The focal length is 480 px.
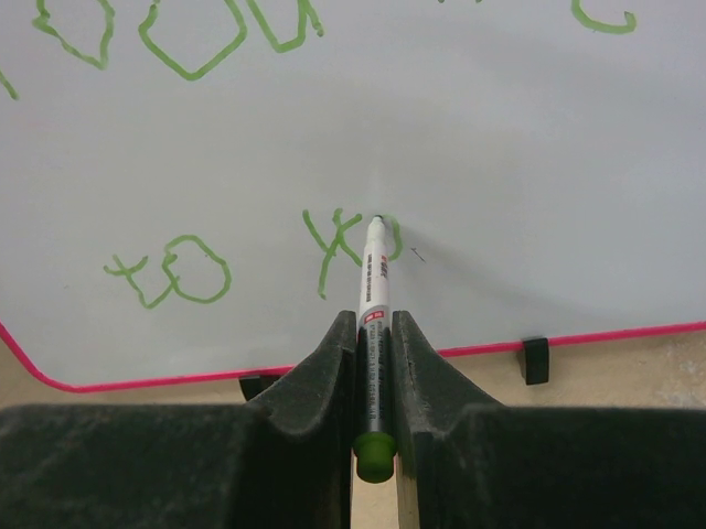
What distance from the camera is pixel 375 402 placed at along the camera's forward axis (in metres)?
0.090

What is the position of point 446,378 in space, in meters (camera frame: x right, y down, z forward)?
(0.018, 0.022, 0.090)

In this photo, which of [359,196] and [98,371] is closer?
[359,196]

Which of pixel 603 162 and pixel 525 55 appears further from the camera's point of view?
pixel 603 162

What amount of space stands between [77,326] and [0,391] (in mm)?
129

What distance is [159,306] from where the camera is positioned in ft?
0.846

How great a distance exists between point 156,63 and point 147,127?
27mm

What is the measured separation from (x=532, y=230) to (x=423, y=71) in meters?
0.089

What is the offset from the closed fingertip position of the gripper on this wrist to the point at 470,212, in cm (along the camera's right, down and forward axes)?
(4.7, -4.2, 6.8)

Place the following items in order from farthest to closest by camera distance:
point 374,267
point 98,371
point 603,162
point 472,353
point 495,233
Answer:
point 98,371
point 472,353
point 495,233
point 603,162
point 374,267

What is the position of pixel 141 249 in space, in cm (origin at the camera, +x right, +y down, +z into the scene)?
(-10.3, -0.7, 23.9)

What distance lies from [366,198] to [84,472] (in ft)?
0.627

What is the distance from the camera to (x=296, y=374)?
0.309 ft

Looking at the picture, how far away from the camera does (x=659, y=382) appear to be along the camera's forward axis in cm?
26.4

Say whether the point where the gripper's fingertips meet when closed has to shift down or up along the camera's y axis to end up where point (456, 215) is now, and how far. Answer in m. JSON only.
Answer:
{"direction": "up", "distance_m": 0.040}

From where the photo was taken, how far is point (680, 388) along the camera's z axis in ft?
0.859

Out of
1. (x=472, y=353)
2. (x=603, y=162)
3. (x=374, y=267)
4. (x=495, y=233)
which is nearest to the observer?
(x=374, y=267)

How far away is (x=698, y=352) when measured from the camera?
26.5 cm

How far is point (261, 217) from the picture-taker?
225 mm

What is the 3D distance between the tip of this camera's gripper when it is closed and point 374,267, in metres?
0.031

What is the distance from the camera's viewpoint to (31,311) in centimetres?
26.5

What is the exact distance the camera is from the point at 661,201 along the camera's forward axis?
207 millimetres

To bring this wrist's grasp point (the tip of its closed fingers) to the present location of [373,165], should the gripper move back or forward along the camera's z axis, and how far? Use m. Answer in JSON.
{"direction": "forward", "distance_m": 0.058}

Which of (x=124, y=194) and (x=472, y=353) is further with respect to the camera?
(x=472, y=353)

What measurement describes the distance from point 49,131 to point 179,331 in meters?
0.114

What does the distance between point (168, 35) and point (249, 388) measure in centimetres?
18.0

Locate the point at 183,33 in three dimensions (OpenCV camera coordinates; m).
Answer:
(-0.063, -0.087, 0.183)
